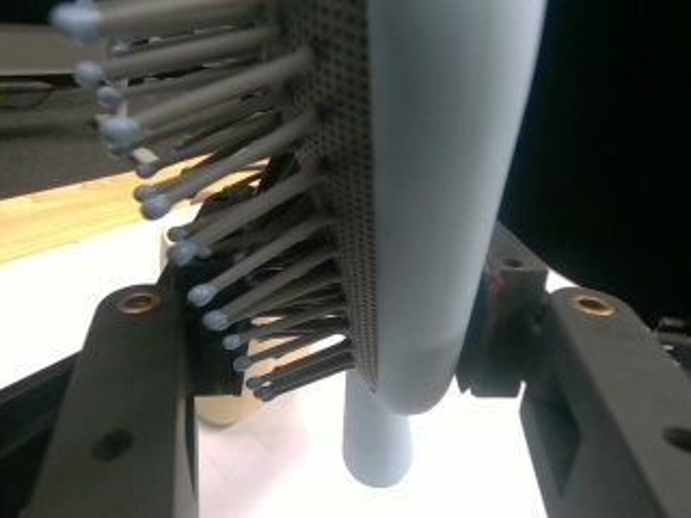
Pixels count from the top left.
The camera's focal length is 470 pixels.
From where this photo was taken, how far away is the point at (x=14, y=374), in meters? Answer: Approx. 0.259 m.
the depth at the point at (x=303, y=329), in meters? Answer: Approx. 0.089 m.
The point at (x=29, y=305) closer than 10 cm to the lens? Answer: Nope.
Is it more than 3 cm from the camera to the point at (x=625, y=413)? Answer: Yep.
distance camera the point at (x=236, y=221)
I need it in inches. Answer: Approx. 2.7 in.
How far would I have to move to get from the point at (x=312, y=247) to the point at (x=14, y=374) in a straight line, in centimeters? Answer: Approx. 27.0 cm.
